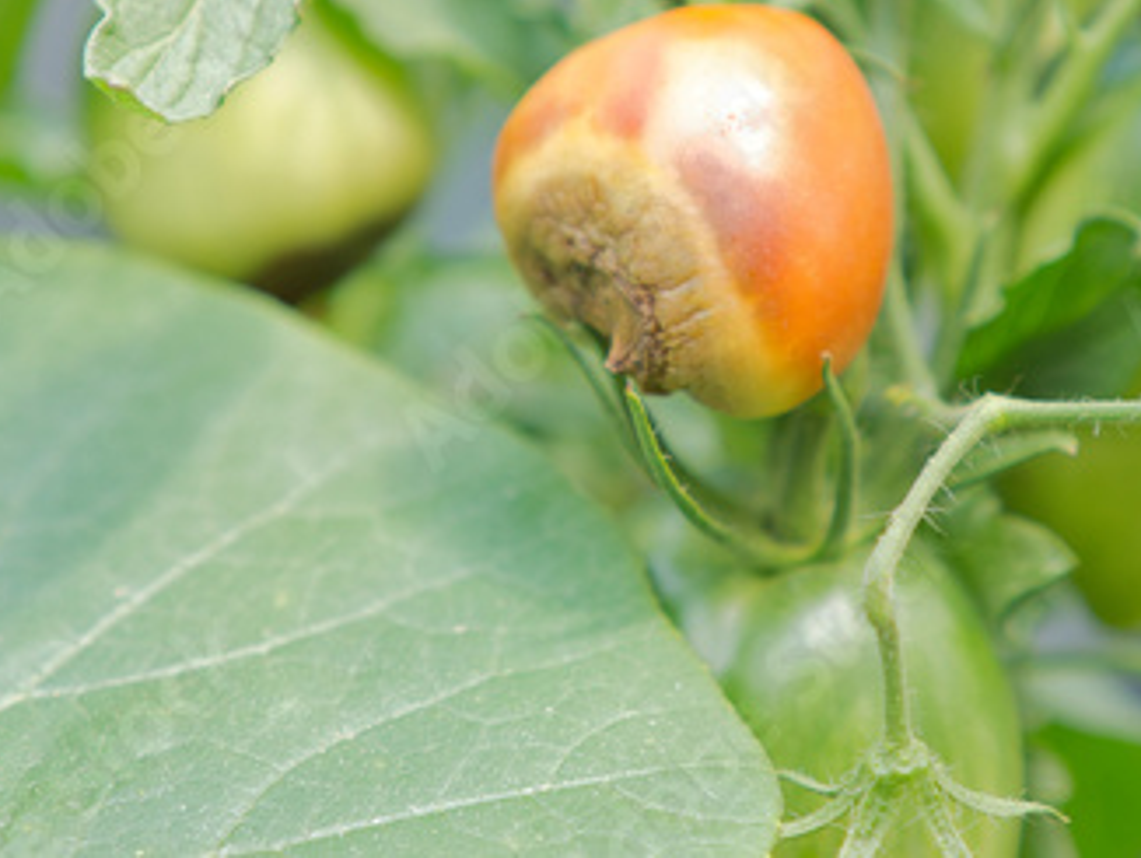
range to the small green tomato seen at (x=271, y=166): 34.4 cm
